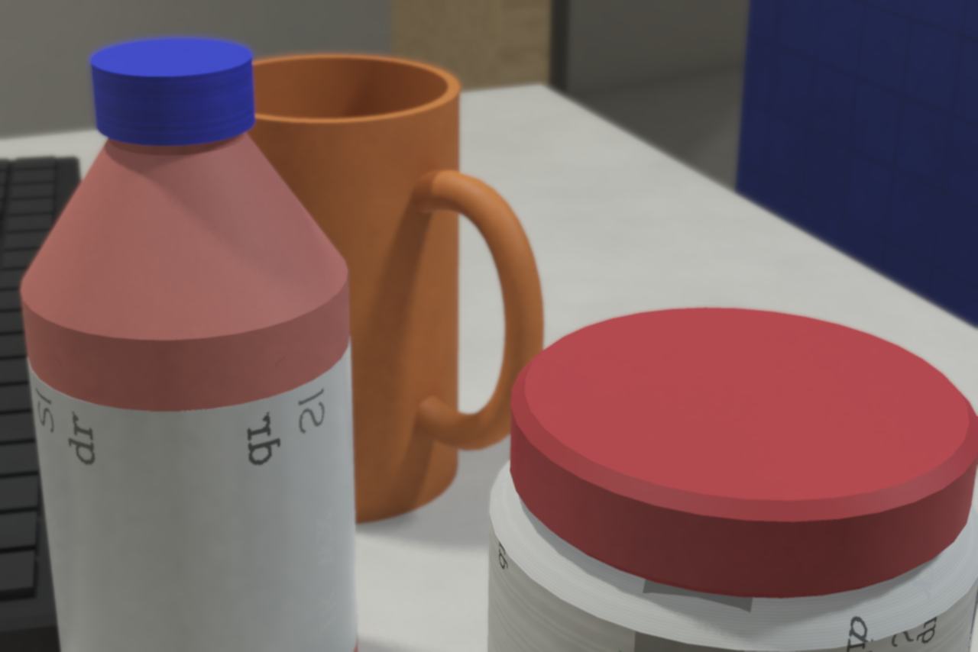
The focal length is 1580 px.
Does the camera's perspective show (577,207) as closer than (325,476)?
No

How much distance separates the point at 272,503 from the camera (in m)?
0.307

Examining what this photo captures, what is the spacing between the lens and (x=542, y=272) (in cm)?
59.6

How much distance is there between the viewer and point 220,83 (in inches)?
11.42

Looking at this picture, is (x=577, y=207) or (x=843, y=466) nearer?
(x=843, y=466)

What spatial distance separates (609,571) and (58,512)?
140mm

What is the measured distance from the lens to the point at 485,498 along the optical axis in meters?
0.439

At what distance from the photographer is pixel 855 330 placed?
0.257m

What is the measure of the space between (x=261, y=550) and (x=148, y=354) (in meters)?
0.048

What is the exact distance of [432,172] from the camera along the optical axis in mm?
396

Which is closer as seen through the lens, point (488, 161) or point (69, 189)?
point (69, 189)

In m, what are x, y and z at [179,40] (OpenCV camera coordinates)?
(-0.061, -0.056, 0.310)

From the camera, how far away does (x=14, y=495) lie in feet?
1.324

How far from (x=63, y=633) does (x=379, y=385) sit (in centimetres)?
11.1

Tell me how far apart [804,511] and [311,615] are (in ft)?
0.480

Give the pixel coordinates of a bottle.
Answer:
(192, 378)

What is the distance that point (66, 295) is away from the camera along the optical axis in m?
0.294

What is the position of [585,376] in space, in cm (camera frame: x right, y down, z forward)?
(1.5, 0.8, 23.9)
